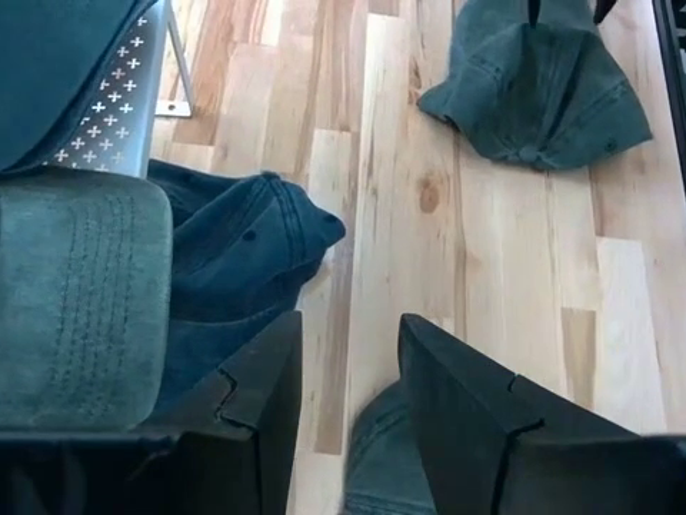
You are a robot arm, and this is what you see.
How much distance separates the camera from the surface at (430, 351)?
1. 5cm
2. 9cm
2
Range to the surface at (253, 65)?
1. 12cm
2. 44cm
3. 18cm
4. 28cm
2
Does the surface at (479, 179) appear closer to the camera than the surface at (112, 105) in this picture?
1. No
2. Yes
1
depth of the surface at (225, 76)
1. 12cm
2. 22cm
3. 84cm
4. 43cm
4
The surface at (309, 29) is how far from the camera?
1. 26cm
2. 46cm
2
